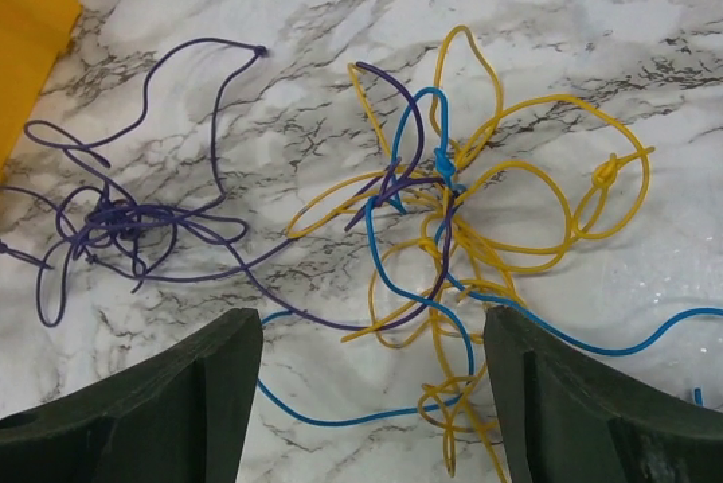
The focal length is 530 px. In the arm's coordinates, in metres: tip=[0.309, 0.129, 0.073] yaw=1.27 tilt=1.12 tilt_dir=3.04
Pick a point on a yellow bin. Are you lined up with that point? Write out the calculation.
Yellow bin: at (18, 18)
Spot straight below the gripper: (434, 330)
Offset right in the picture ≈ -0.211 m
Offset up in the picture ≈ 0.166 m
Picture right, in the arm's axes = (cos(yaw), sin(yaw)) = (cos(1.27), sin(1.27)) = (0.296, 0.955)
Picture up, in the arm's axes = (-sin(yaw), cos(yaw)) = (-0.955, 0.296)
Move = offset right × picture right + offset up × picture up = -0.211 × (0.296, 0.955) + 0.166 × (-0.955, 0.296) = (-0.221, -0.152) m
New position = tip + move = (0.309, 0.129) + (-0.221, -0.152) = (0.088, -0.023) m
Length of the move = √((-0.221)² + (-0.152)²) = 0.268 m
Lined up (within 0.02 m)? 0.268 ≥ 0.02, so no
